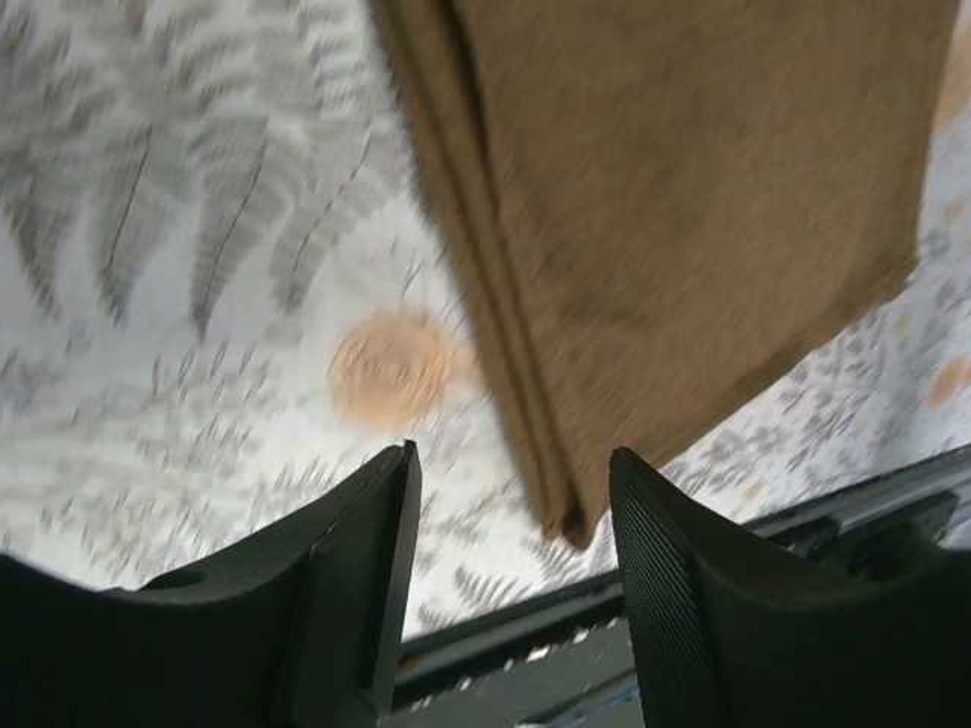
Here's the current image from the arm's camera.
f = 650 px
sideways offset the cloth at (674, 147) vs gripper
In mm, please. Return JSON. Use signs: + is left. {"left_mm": -53}
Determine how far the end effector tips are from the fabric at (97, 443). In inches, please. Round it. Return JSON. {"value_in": 4}
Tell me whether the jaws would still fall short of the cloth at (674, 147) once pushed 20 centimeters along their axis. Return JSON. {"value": false}
